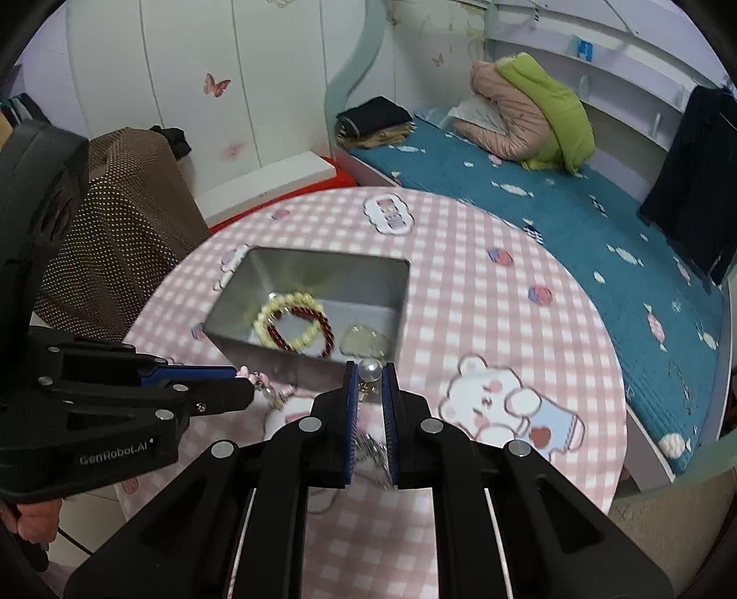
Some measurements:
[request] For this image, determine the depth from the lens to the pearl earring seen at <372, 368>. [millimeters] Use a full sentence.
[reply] Seen from the camera, the pearl earring seen at <372, 368> lies at a depth of 127 millimeters.
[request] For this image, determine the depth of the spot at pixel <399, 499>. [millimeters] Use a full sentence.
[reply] Seen from the camera, the spot at pixel <399, 499> lies at a depth of 164 millimeters.
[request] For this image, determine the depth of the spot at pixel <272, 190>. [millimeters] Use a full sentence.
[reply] Seen from the camera, the spot at pixel <272, 190> lies at a depth of 1061 millimeters.
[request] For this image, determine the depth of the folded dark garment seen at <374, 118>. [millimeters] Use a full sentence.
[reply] Seen from the camera, the folded dark garment seen at <374, 118> lies at a depth of 1095 millimeters.
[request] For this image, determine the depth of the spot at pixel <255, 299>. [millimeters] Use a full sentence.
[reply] Seen from the camera, the spot at pixel <255, 299> lies at a depth of 260 millimeters.
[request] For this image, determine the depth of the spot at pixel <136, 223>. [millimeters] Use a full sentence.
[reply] Seen from the camera, the spot at pixel <136, 223> lies at a depth of 459 millimeters.
